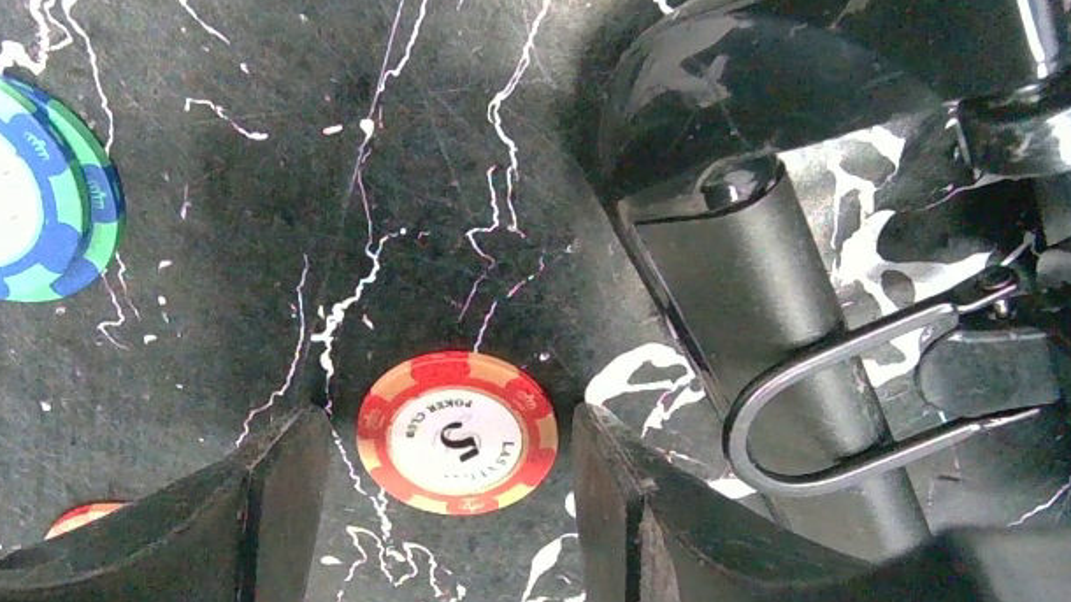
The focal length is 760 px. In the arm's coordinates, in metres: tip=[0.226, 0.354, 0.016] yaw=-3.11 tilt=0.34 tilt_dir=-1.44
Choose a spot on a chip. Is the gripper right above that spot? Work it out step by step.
Chip: at (455, 423)
Spot straight below the gripper: (445, 420)
Gap right in the picture ≈ 0.002 m
Gap up in the picture ≈ 0.001 m
Picture right, in the arm's axes = (cos(yaw), sin(yaw)) = (cos(-3.11), sin(-3.11)) = (-1.000, -0.032)
Picture up, in the arm's axes = (-sin(yaw), cos(yaw)) = (0.032, -1.000)
Move = gap right * picture right + gap up * picture up = 0.002 * (-1.000, -0.032) + 0.001 * (0.032, -1.000) = (-0.002, -0.001) m
Goal = tip + move = (0.226, 0.354) + (-0.002, -0.001) = (0.224, 0.353) m
Distance to move = sqrt((-0.002)^2 + (-0.001)^2) = 0.002 m
Lined up (within 0.02 m)? 0.002 < 0.02, so yes
